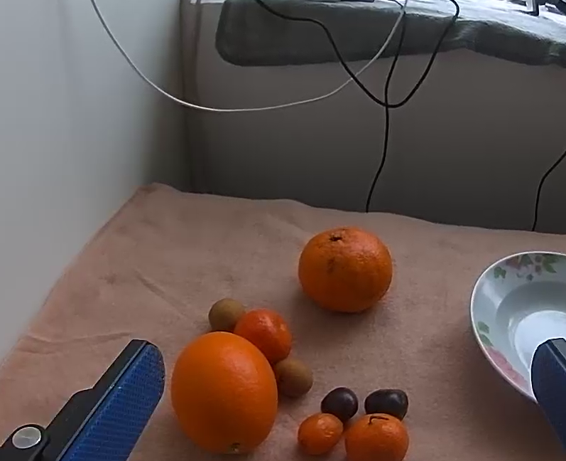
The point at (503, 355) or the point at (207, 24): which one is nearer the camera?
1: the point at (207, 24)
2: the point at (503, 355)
2: the point at (503, 355)
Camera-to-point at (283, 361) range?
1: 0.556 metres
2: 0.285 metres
2: 0.285 metres
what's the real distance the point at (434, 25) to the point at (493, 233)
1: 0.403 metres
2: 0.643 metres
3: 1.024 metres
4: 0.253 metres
4: 0.253 metres
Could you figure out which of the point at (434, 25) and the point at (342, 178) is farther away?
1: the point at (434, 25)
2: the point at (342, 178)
2: the point at (342, 178)
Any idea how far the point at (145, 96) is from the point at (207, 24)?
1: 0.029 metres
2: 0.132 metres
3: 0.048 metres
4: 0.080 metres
2: 0.132 metres
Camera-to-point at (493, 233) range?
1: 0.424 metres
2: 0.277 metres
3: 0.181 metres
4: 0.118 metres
1: 0.424 metres
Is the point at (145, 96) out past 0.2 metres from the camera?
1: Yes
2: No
1: Yes
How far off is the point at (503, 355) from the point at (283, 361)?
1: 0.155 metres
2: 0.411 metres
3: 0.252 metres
1: 0.155 metres
